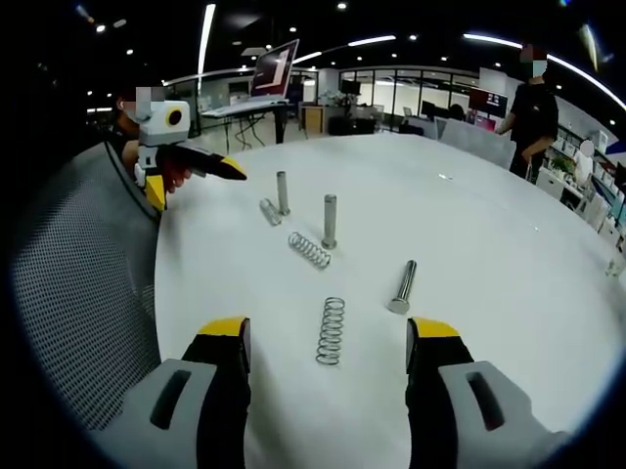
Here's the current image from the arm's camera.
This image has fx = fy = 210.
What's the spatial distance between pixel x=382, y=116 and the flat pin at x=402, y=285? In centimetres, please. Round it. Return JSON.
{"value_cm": 559}

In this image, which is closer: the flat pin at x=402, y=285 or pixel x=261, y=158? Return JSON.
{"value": "flat pin at x=402, y=285"}

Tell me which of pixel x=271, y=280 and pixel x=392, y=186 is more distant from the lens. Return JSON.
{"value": "pixel x=392, y=186"}

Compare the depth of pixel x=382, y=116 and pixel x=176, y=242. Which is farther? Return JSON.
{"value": "pixel x=382, y=116"}

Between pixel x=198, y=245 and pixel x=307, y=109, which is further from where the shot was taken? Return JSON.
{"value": "pixel x=307, y=109"}

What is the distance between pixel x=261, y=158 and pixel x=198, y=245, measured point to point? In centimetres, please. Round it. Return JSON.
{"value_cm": 38}

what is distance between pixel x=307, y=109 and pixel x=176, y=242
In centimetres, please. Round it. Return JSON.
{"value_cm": 519}

